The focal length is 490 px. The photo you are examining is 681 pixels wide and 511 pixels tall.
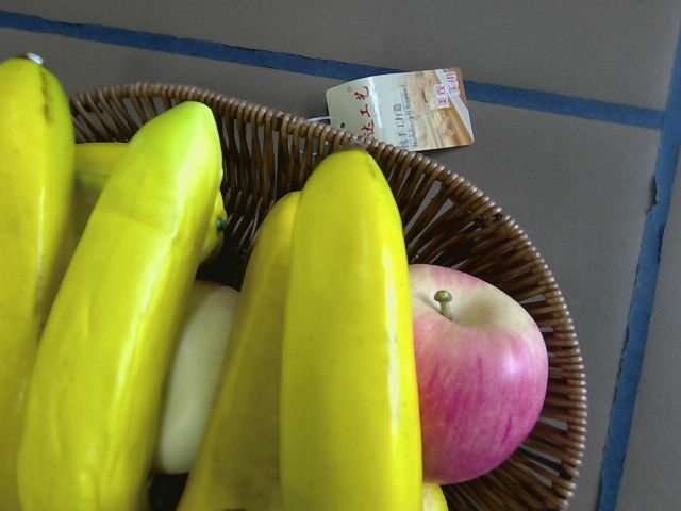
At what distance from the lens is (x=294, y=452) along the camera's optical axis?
0.135m

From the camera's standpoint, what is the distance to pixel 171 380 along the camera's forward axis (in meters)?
0.171

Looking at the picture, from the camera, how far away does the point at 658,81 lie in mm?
249

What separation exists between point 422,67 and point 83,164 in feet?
0.569

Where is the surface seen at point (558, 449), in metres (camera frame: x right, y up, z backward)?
(0.090, -0.081, -0.203)

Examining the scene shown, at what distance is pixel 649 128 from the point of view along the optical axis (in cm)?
24.8

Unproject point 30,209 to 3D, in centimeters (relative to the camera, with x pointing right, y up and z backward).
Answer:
(-10.4, 1.5, -16.4)

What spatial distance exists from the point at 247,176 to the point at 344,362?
0.477 feet

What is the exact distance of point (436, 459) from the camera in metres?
0.166

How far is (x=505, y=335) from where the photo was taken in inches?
6.73

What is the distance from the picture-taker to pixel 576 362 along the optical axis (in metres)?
0.200

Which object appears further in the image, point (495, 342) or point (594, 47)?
point (594, 47)

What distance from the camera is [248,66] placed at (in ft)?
0.899

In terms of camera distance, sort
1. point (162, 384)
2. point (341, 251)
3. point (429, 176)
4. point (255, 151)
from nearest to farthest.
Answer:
point (341, 251) → point (162, 384) → point (429, 176) → point (255, 151)

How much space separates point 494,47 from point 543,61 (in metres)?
0.026

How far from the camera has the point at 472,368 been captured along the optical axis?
0.530 ft

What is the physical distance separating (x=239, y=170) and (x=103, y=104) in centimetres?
6.9

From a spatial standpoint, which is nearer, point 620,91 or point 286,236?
point 286,236

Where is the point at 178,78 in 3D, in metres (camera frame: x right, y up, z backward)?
(-0.092, 0.099, -0.278)

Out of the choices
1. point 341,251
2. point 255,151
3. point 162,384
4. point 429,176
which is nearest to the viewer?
point 341,251

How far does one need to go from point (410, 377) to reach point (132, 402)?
0.279 feet

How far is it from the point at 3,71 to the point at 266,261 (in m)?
0.117

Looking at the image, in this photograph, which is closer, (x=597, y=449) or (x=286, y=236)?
(x=286, y=236)
